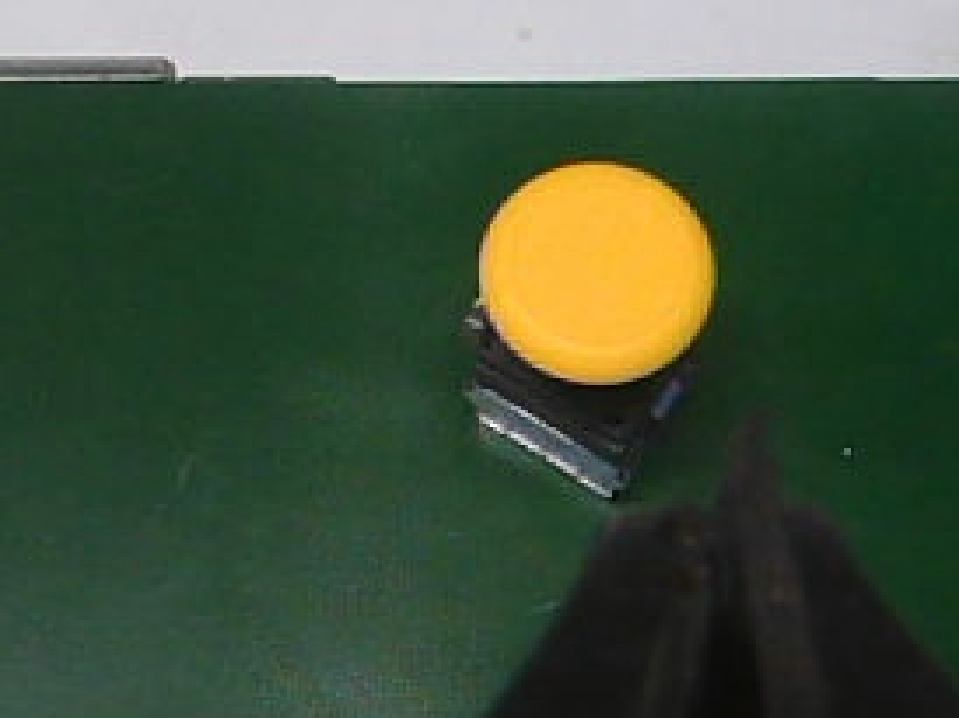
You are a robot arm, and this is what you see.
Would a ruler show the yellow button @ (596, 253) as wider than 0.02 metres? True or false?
True.
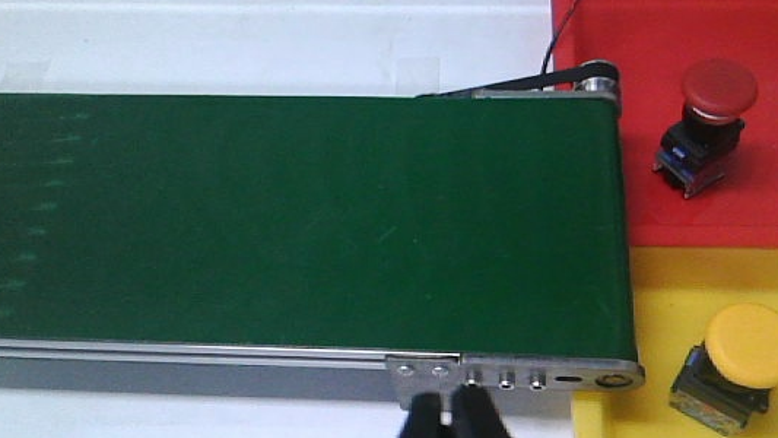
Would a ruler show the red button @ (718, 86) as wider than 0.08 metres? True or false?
False.
